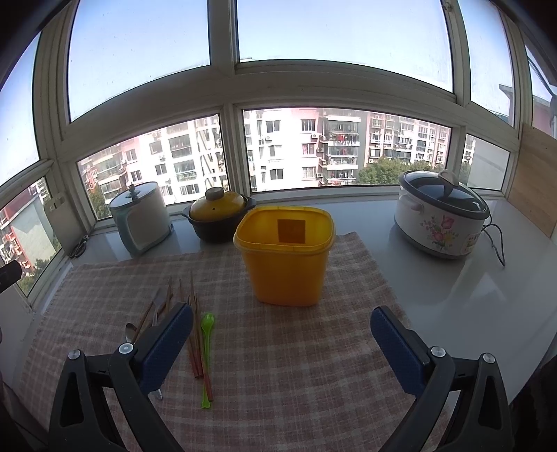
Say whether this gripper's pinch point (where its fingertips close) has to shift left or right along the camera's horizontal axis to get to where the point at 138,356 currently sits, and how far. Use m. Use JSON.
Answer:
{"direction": "left", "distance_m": 0.056}

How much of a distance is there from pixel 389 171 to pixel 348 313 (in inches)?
24.11

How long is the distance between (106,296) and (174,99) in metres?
0.546

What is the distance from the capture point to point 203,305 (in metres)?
0.373

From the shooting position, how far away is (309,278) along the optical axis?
30.9 cm

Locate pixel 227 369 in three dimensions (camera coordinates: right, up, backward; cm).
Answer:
(-7.9, -18.9, -27.1)

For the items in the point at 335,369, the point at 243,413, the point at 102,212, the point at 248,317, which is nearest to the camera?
the point at 243,413

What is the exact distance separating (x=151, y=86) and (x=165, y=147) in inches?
8.64

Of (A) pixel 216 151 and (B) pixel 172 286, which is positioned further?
(A) pixel 216 151

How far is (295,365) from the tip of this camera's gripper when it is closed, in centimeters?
20.5

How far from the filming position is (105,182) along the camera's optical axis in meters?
0.593

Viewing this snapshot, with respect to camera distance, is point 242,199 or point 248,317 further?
point 242,199

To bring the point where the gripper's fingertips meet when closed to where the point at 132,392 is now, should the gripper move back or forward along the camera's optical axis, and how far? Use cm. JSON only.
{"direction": "back", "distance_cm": 8.8}

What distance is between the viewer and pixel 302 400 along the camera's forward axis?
230 mm

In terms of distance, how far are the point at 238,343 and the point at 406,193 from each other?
469mm

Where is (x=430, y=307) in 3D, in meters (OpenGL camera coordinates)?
(0.287, -0.126, -0.323)

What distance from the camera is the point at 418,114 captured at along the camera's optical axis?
0.540 metres

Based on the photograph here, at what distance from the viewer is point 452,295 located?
1.096 ft

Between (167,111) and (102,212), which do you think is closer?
(167,111)

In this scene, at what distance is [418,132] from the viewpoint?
24.21 inches

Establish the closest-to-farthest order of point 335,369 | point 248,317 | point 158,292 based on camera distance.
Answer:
point 335,369
point 248,317
point 158,292

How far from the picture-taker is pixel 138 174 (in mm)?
606

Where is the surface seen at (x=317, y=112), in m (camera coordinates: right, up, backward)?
(0.114, 0.399, -0.569)

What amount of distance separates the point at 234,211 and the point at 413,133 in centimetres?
70.8

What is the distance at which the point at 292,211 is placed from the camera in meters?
0.365

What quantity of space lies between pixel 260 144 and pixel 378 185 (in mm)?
457

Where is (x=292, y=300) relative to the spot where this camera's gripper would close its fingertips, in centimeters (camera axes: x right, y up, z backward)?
(1.9, -6.2, -22.1)
